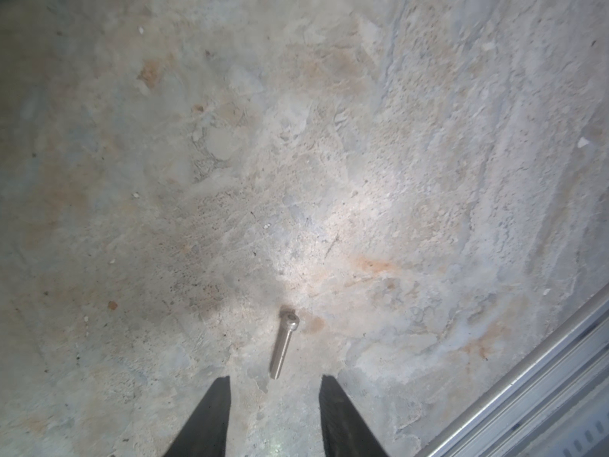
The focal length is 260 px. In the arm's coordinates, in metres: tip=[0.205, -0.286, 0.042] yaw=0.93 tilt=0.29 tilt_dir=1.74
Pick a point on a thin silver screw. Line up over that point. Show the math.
Thin silver screw: pixel (289, 321)
Spot straight below the gripper: (262, 329)
Offset right in the picture ≈ 0.013 m
Offset up in the picture ≈ 0.005 m
Picture right, in the arm's axes = (cos(yaw), sin(yaw)) = (cos(0.93), sin(0.93)) = (0.598, 0.802)
Picture up, in the arm's axes = (-sin(yaw), cos(yaw)) = (-0.802, 0.598)
Move = offset right * picture right + offset up * picture up = 0.013 * (0.598, 0.802) + 0.005 * (-0.802, 0.598) = (0.004, 0.013) m
Target = tip + move = (0.205, -0.286) + (0.004, 0.013) = (0.209, -0.273) m
Distance to move = sqrt(0.004^2 + 0.013^2) = 0.014 m
Lined up already (within 0.02 m)? 0.014 < 0.02, so yes
